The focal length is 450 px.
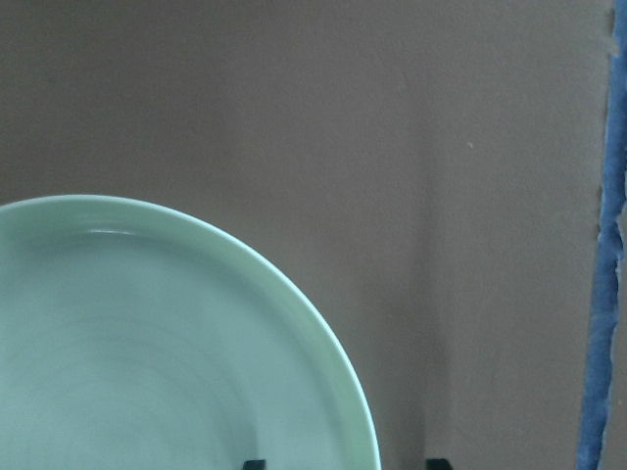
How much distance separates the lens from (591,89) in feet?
0.515

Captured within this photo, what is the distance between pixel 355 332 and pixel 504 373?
54 millimetres

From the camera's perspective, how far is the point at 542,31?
0.157 m

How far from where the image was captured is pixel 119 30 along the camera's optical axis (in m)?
0.160

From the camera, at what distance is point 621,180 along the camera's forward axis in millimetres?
157

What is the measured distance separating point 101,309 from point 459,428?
132mm

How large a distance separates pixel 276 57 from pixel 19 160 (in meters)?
0.099

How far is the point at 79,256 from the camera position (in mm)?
156

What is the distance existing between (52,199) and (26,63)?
5.4cm

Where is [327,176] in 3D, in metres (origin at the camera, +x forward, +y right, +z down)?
(0.160, 0.005, -0.021)

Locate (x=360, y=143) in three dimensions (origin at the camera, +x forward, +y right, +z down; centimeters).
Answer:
(15.9, 1.6, -3.3)

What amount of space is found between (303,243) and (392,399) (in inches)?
2.50

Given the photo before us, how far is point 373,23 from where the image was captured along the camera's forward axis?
0.158 m

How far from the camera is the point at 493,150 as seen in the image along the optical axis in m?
0.158

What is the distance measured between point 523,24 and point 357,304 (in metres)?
0.113

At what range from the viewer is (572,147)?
0.517ft

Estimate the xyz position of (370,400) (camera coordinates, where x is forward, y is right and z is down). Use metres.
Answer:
(0.160, 0.020, 0.058)

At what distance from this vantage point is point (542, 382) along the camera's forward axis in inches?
6.26
